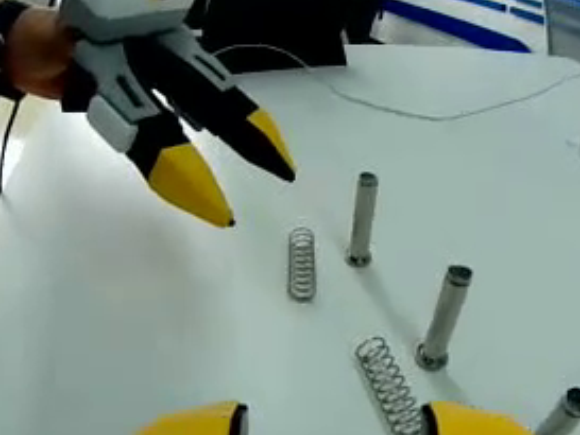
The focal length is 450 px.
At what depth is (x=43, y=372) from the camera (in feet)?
0.621

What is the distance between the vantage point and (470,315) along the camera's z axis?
23.4 cm

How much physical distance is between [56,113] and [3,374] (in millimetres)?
382

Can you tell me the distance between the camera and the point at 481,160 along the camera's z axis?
1.326 ft

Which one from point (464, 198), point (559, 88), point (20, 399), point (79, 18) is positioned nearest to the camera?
point (20, 399)

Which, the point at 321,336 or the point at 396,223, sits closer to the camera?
the point at 321,336

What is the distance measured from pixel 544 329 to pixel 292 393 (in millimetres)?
147

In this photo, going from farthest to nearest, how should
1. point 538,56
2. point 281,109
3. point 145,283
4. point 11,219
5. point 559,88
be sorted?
point 538,56 > point 559,88 > point 281,109 > point 11,219 > point 145,283

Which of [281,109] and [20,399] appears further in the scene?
[281,109]

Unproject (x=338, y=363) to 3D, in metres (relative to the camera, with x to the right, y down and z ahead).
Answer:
(0.023, 0.071, 0.207)

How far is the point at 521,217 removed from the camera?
12.56 inches

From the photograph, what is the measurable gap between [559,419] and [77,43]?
0.937ft

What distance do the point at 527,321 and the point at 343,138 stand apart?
0.259 metres

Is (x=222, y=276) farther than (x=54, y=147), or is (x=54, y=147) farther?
(x=54, y=147)

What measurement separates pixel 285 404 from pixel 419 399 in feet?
0.201

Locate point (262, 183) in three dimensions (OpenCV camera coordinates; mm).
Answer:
(-22, -27, 352)

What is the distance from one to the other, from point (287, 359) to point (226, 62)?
0.495m

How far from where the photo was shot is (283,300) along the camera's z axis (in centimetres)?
24.4

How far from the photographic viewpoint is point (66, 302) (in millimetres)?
231

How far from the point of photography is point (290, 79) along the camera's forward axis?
594 mm

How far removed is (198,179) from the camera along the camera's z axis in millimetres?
213

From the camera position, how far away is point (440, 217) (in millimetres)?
318

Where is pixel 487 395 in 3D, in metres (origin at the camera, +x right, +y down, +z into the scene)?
(0.092, 0.087, 0.187)
